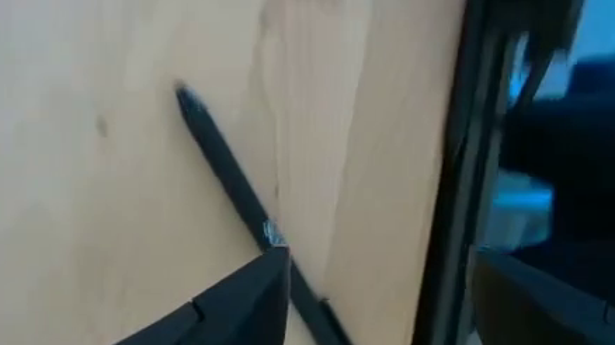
how about point (562, 59), is it farther than 100 mm from the camera
(Y/N)
Answer:
Y.
In three-dimensional space, how far apart are the black pen at (263, 234) and point (358, 149)? Use mm. Answer in a sentence.
Answer:
The Euclidean distance from the black pen at (263, 234) to point (358, 149) measures 57 mm.
Distance of the black pen at (263, 234) from the lens? Use mm. Answer in a sentence.
Answer:
From the lens, the black pen at (263, 234) is about 188 mm away.
Estimate, in the real 3D scene, the distance from point (212, 153) to point (562, 59). Use mm. Answer in a sentence.
Answer:
The actual distance between point (212, 153) and point (562, 59) is close to 158 mm.
Point (212, 153) is how far from the camera? Use mm. Answer in a sentence.
Answer:
In this image, the depth of point (212, 153) is roughly 182 mm.
What depth does the camera see point (212, 135) at? Use mm. Answer in a sentence.
Answer:
Point (212, 135) lies at roughly 181 mm from the camera.
